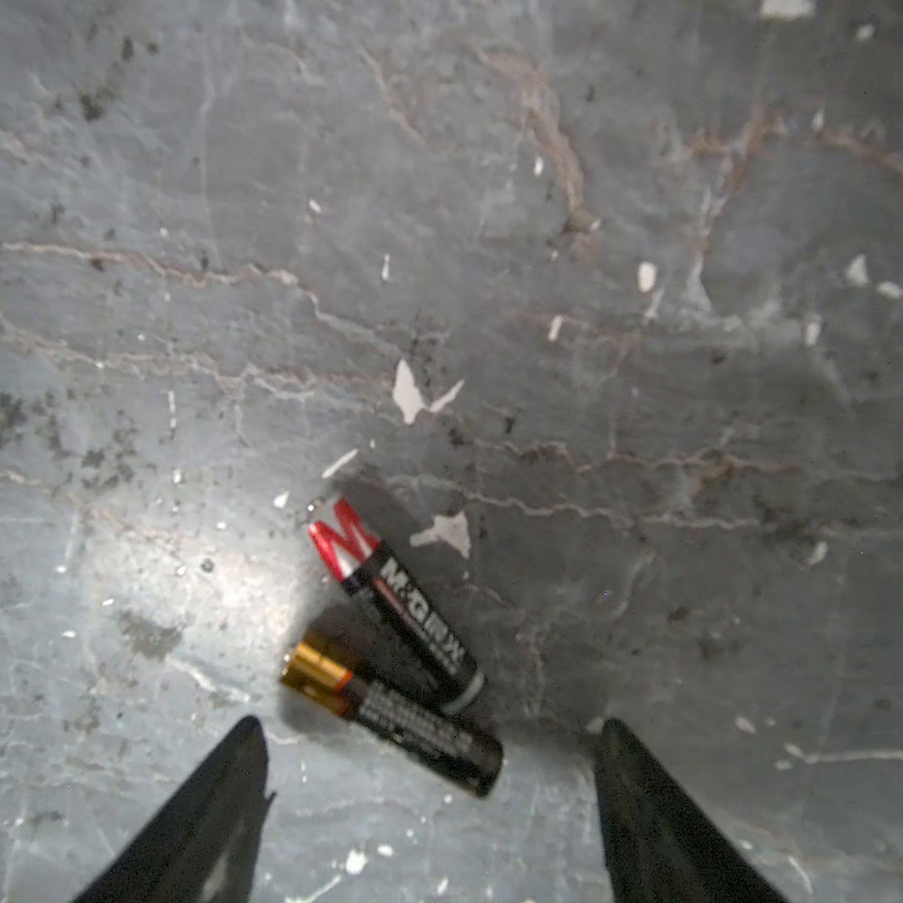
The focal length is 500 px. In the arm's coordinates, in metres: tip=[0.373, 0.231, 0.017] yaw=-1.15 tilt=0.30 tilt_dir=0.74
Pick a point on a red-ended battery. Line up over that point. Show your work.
Red-ended battery: pixel (394, 605)
Going straight down, the gripper lands at: (428, 741)
Gap right in the picture ≈ -0.006 m
Gap up in the picture ≈ 0.027 m
Picture right, in the arm's axes = (cos(yaw), sin(yaw)) = (cos(-1.15), sin(-1.15)) = (0.408, -0.913)
Picture up, in the arm's axes = (-sin(yaw), cos(yaw)) = (0.913, 0.408)
Move = gap right * picture right + gap up * picture up = -0.006 * (0.408, -0.913) + 0.027 * (0.913, 0.408) = (0.022, 0.016) m
New position = tip + move = (0.373, 0.231) + (0.022, 0.016) = (0.395, 0.247) m
Length of the move = sqrt(0.022^2 + 0.016^2) = 0.027 m
Lined up before moving (within 0.02 m)? 0.027 >= 0.02, so no
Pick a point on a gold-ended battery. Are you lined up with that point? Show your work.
Gold-ended battery: pixel (390, 716)
Going straight down, the gripper lands at: (428, 741)
Gap right in the picture ≈ -0.007 m
Gap up in the picture ≈ 0.006 m
Picture right, in the arm's axes = (cos(yaw), sin(yaw)) = (cos(-1.15), sin(-1.15)) = (0.408, -0.913)
Picture up, in the arm's axes = (-sin(yaw), cos(yaw)) = (0.913, 0.408)
Move = gap right * picture right + gap up * picture up = -0.007 * (0.408, -0.913) + 0.006 * (0.913, 0.408) = (0.003, 0.009) m
New position = tip + move = (0.373, 0.231) + (0.003, 0.009) = (0.376, 0.240) m
Length of the move = sqrt(0.003^2 + 0.009^2) = 0.009 m
Lined up (within 0.02 m)? 0.009 < 0.02, so yes
